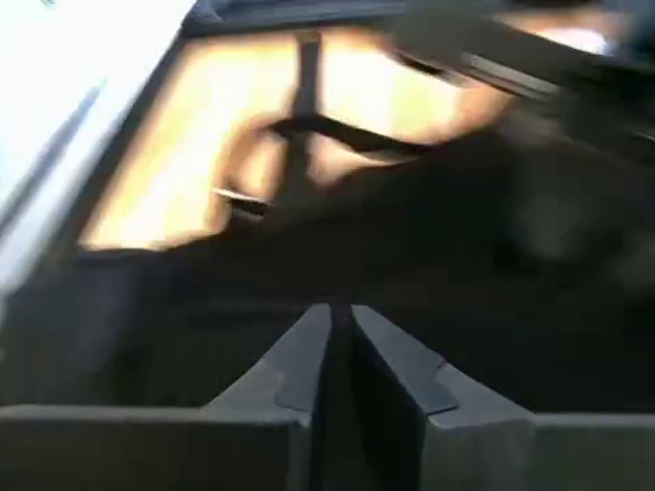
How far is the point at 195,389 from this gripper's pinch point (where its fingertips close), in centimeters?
18.8

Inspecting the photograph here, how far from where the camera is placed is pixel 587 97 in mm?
141

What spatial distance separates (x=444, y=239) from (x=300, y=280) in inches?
3.87

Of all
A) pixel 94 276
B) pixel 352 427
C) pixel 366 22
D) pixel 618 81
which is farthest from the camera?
pixel 366 22

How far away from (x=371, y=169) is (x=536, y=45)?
0.206 meters

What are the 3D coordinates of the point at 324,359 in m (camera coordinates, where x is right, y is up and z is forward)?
(-0.001, -0.019, 0.075)

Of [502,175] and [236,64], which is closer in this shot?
[502,175]

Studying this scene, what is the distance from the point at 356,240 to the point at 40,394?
0.232 meters

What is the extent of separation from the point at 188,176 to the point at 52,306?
0.148m

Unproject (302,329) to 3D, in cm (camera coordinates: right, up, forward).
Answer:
(-0.5, -1.7, 8.7)

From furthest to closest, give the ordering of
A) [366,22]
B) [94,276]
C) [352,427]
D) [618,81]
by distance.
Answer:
[366,22]
[94,276]
[352,427]
[618,81]

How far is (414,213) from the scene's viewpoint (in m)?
0.311

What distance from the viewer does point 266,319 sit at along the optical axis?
28.6 cm

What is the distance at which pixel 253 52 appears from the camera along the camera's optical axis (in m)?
0.470

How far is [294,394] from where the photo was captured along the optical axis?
0.062 meters

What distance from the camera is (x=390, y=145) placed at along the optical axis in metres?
0.353

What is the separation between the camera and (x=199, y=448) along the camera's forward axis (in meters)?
0.034

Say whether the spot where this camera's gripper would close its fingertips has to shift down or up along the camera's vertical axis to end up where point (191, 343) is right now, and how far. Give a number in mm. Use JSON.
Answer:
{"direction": "down", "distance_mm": 44}

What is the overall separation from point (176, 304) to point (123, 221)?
4.01 inches

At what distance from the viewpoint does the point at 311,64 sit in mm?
441

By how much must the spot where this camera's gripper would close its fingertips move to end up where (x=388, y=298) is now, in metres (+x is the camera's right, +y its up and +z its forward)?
(0.034, -0.013, 0.170)

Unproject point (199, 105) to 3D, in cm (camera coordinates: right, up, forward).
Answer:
(-12.7, 13.9, 43.1)

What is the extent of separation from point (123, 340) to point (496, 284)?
24.4cm

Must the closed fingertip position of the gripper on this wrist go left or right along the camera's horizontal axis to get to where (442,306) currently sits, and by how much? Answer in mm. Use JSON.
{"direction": "right", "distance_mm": 66}

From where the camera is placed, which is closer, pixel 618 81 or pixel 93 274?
pixel 618 81

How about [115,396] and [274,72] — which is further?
[274,72]

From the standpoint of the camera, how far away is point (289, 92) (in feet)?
1.374
